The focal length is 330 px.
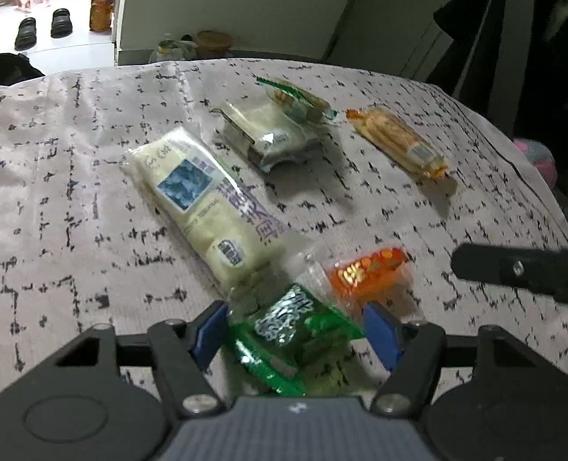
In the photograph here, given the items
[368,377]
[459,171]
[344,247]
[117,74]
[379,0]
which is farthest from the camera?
[379,0]

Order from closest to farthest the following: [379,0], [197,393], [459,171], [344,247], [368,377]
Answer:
1. [197,393]
2. [368,377]
3. [344,247]
4. [459,171]
5. [379,0]

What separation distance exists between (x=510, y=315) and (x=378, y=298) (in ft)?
0.45

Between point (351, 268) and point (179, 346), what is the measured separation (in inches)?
4.79

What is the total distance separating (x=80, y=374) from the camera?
0.06 m

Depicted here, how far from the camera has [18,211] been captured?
6.46 inches

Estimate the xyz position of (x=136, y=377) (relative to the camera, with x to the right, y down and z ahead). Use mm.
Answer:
(-71, 70, 134)

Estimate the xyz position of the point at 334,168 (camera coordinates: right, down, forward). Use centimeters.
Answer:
(4.1, -5.2, 26.7)

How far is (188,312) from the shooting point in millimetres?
164

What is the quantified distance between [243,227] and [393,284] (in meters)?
0.11

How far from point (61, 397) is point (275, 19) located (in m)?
1.43

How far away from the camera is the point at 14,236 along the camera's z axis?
0.15 m

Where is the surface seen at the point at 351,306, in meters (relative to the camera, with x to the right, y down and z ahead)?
(0.040, 0.046, 0.192)

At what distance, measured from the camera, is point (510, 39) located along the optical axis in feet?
1.13

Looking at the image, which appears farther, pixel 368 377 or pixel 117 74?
pixel 117 74

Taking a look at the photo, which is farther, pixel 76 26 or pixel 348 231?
pixel 76 26

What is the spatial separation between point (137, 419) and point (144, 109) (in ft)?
0.85

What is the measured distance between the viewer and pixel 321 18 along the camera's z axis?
1.22 meters

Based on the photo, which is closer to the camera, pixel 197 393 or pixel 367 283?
pixel 197 393

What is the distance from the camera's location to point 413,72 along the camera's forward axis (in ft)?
3.34

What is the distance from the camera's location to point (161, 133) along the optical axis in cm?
24.4

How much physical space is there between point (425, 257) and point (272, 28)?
1.30m

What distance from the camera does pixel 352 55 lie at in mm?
1254
